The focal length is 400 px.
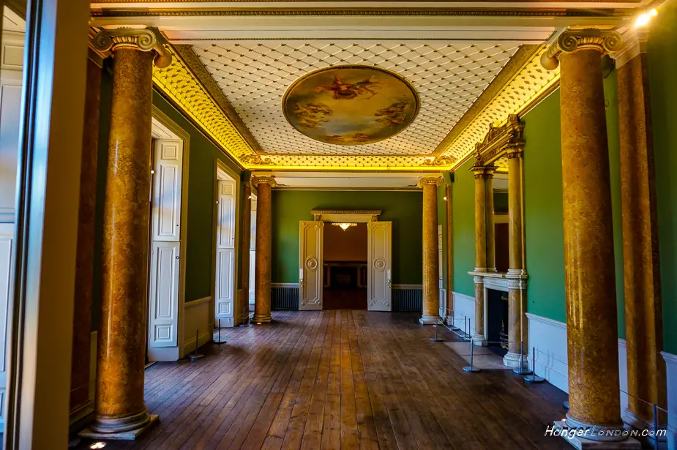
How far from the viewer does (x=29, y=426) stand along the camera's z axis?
3.04ft

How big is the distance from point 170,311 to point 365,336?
13.8 ft

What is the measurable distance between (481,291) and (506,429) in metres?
4.44

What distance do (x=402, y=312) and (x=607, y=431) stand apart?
31.8 ft

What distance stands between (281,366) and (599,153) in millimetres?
4955

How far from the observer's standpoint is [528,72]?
18.0 ft

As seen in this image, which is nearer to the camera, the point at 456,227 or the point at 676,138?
the point at 676,138

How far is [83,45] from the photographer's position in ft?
3.45

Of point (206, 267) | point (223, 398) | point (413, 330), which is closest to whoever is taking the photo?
point (223, 398)

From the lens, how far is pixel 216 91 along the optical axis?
6.33 metres

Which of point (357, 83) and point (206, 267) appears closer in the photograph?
point (357, 83)

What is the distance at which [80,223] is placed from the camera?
3.84 m

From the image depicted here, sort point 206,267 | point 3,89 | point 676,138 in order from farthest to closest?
point 206,267
point 676,138
point 3,89

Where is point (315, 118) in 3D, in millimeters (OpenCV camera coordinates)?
(-414, -1948, 7367)

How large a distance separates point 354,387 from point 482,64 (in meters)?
4.54

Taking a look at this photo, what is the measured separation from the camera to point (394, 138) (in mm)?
8742

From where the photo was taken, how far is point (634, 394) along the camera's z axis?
3732 mm

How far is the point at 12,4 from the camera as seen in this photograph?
119 cm

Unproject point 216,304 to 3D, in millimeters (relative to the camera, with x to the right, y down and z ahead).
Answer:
(-2906, 1879, 9609)

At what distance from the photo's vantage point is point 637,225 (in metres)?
3.80

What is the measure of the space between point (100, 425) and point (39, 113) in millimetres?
3568

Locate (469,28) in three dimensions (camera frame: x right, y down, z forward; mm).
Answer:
(1322, -1979, 4078)

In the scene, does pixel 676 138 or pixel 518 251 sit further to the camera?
pixel 518 251
